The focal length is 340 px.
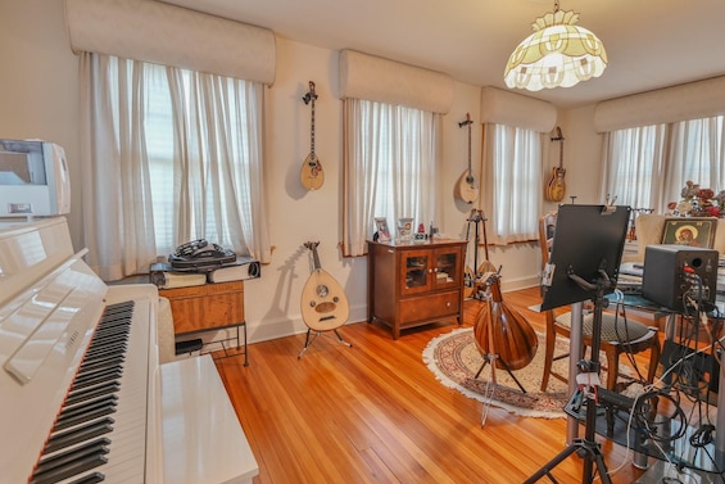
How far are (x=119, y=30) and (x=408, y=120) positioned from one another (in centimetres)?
232

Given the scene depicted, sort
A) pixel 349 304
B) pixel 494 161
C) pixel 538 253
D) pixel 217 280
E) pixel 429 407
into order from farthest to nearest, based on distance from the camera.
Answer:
pixel 538 253
pixel 494 161
pixel 349 304
pixel 217 280
pixel 429 407

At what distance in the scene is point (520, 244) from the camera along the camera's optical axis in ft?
14.9

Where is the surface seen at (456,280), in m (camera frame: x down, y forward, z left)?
(0.36, 3.21, -0.89)

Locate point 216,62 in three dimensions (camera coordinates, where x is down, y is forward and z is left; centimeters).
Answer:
(-127, 244, 103)

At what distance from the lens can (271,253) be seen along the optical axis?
2.88 m

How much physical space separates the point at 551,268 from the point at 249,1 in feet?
7.98

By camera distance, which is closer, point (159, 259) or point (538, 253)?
point (159, 259)

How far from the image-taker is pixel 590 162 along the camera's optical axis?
175 inches

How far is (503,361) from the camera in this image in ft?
6.49

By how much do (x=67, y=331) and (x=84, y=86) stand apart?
1897 millimetres

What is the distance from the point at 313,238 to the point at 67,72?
76.7 inches

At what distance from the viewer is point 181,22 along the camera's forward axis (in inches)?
90.5

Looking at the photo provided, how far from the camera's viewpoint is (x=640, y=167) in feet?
13.0

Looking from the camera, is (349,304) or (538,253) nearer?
(349,304)

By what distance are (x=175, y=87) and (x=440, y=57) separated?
2192 mm

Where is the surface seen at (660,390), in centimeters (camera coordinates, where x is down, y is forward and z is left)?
(53, 120, -107)

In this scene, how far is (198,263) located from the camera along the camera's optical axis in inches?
90.9

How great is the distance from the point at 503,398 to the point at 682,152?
145 inches

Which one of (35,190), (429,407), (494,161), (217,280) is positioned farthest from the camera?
(494,161)

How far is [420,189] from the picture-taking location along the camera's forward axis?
11.6ft

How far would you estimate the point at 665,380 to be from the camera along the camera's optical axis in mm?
1960
